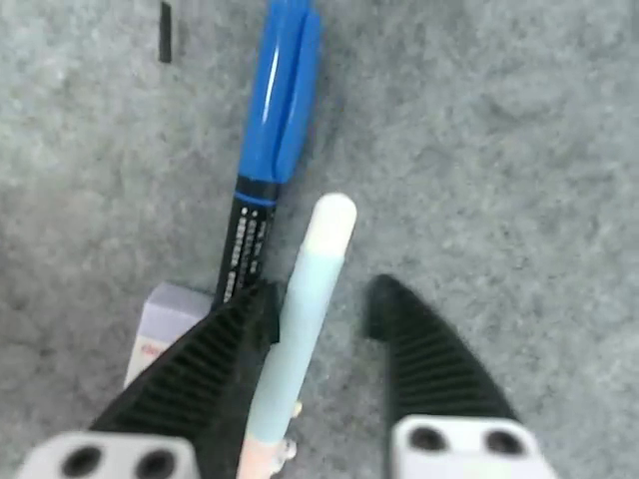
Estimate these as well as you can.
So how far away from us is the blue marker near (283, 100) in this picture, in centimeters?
10.0 cm.
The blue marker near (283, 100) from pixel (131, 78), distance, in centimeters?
3.7 cm.
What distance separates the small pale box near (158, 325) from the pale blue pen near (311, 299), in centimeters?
3.8 cm.
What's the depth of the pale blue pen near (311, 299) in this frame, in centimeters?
11.9 cm.
